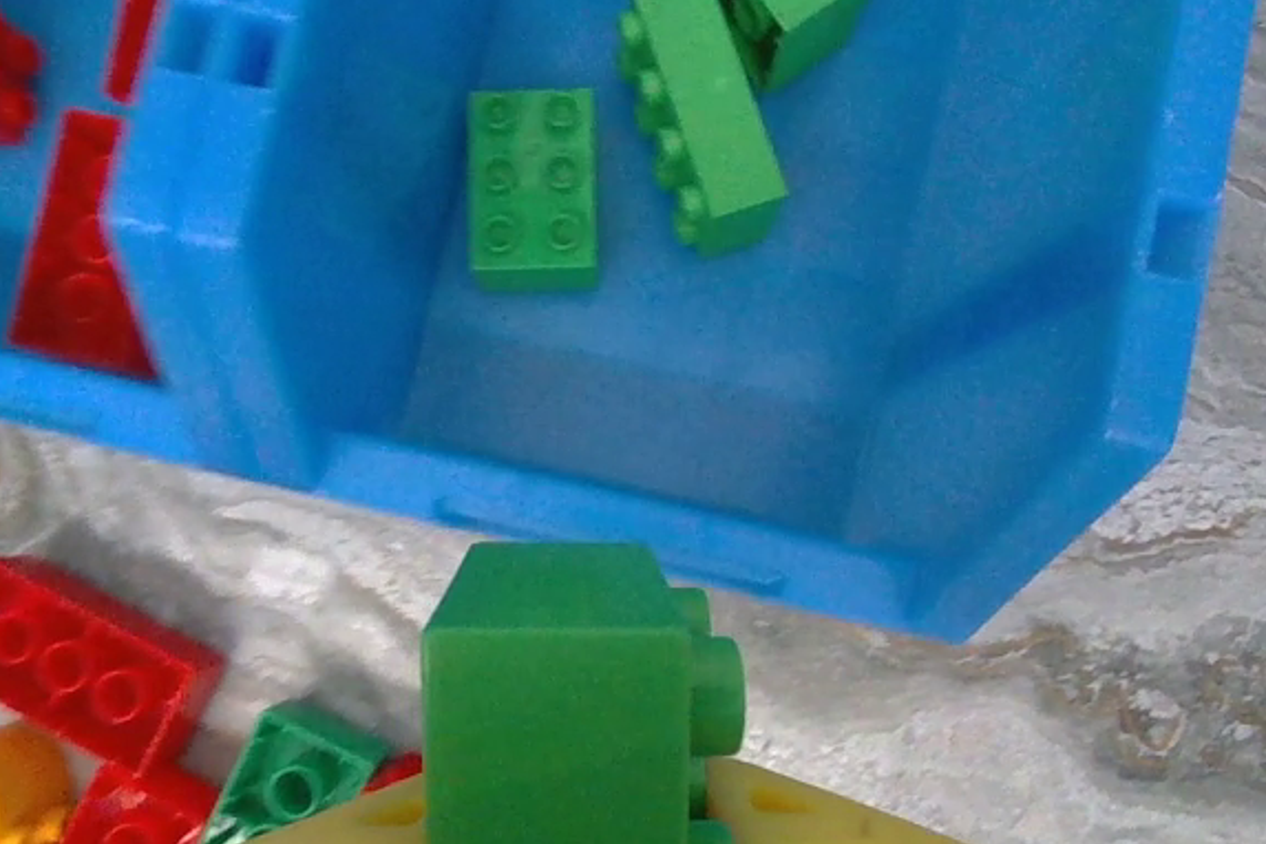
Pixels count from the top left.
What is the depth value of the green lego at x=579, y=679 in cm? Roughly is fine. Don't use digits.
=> Six centimetres
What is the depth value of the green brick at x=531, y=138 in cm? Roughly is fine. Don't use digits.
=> Twenty-two centimetres
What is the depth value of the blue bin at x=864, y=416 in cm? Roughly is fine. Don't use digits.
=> Twenty-three centimetres
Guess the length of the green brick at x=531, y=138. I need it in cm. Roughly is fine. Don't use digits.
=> Five centimetres
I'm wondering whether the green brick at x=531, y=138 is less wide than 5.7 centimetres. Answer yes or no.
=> Yes
